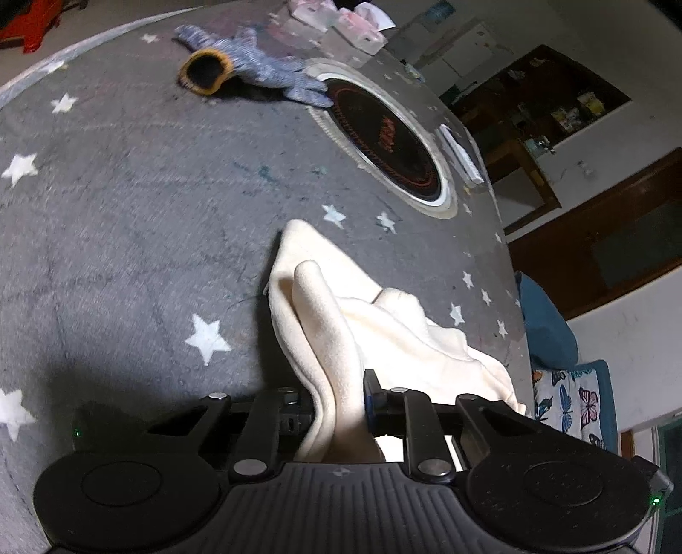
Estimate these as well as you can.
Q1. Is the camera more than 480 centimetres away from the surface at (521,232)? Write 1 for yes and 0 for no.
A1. 0

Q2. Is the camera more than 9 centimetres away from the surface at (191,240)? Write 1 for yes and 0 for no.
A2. 1

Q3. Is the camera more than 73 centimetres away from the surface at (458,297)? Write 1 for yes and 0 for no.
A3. 0

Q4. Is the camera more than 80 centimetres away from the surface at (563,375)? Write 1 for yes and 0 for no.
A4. 1

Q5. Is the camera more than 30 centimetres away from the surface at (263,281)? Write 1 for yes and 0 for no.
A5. 0

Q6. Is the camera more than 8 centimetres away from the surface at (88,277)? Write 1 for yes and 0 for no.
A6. 1

